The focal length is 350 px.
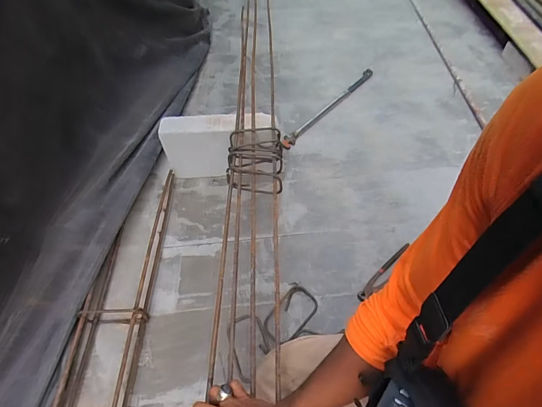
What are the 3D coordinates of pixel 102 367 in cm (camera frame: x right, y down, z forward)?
(-38.8, 38.1, 84.4)

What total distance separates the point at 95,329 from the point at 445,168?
1.116m

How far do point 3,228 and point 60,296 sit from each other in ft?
0.628

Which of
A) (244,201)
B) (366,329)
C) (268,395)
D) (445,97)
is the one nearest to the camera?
(366,329)

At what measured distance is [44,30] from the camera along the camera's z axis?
2.817 ft

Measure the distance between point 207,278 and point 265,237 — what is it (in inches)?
7.65

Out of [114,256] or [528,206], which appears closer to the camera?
[528,206]

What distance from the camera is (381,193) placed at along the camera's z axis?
107.3 centimetres

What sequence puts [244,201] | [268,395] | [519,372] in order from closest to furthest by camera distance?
[519,372]
[268,395]
[244,201]

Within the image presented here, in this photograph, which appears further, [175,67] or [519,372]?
[175,67]

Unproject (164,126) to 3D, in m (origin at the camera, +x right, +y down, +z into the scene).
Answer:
(-0.296, -0.216, 1.002)

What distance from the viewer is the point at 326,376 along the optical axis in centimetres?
46.9

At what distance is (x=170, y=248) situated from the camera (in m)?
1.006

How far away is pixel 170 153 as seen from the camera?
3.473 feet

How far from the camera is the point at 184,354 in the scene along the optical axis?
2.749 feet

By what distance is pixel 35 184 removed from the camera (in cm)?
88.2

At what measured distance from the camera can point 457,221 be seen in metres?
0.321

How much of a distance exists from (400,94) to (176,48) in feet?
2.971

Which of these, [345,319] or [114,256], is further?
[114,256]

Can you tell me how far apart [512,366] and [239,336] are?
0.670 m

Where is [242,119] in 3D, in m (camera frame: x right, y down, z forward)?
(-0.078, -0.241, 1.003)

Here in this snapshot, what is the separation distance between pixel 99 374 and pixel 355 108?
3.768 ft

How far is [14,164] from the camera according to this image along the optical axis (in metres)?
0.832
